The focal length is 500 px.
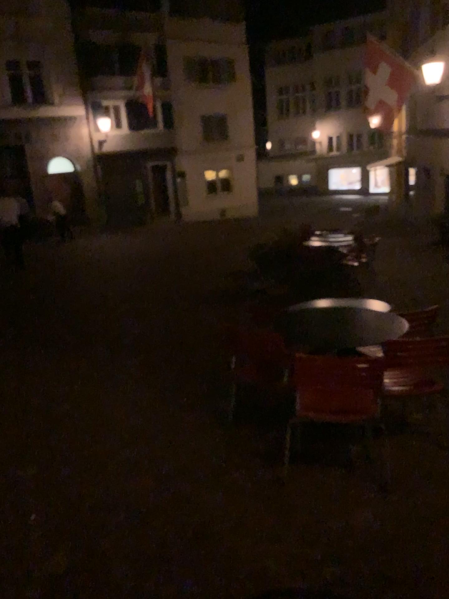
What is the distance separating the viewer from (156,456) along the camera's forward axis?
3.05m

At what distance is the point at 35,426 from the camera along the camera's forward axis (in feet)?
11.5

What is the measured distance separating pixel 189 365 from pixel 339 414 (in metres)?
2.07

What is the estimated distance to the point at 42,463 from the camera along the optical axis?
3.00 m

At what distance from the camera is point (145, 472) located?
2.87m

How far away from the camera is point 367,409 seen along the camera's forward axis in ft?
8.81

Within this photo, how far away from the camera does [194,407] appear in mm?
3748

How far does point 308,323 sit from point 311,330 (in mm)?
47

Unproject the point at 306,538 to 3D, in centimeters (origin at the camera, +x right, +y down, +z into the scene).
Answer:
(37, 111, 228)

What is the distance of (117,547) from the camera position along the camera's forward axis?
227cm

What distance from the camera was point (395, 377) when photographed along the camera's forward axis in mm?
2914

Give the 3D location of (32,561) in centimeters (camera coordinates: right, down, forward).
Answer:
(-83, 117, 220)

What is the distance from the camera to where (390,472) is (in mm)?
2779

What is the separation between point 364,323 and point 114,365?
2530mm

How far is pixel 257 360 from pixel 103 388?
161 centimetres

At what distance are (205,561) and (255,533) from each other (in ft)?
0.91

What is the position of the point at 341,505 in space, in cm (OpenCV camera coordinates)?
(59, 106, 251)

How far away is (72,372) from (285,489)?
8.22 feet
